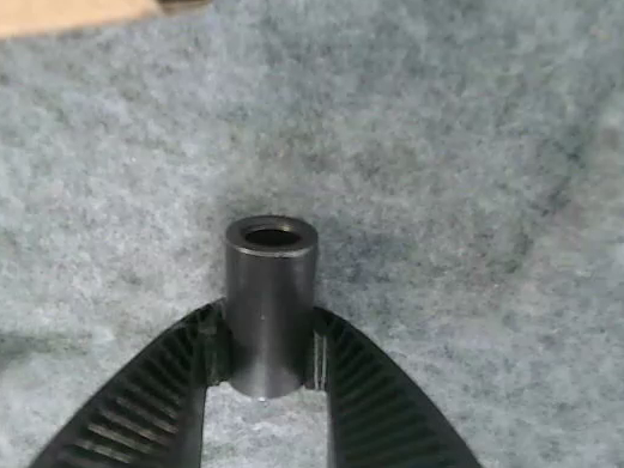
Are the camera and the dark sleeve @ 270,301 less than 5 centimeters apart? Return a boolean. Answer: False
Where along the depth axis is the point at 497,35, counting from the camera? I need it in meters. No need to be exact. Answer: 0.10 meters.
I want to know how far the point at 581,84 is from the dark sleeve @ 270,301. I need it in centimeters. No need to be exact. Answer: 7 centimeters.
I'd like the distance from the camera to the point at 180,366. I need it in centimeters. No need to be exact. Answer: 10 centimeters.
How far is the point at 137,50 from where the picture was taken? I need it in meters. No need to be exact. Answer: 0.10 meters.
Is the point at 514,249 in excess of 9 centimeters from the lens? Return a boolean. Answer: True
